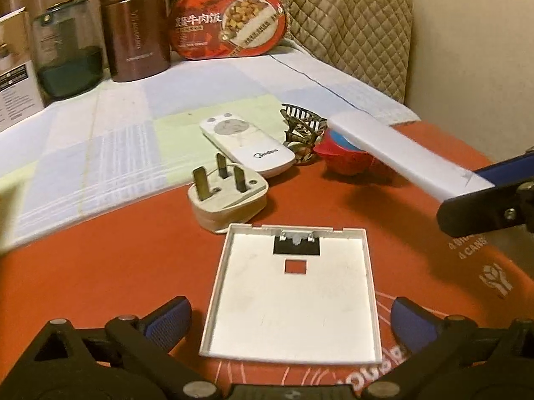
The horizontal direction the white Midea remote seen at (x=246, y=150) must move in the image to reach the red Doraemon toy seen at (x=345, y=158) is right.
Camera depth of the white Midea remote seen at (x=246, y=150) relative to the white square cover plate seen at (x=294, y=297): farther.
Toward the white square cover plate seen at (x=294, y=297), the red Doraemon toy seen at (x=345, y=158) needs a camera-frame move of 0.038 meters left, 0.088 meters down and 0.058 meters back.
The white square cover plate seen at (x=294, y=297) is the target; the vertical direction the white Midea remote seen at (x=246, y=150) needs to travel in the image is down.
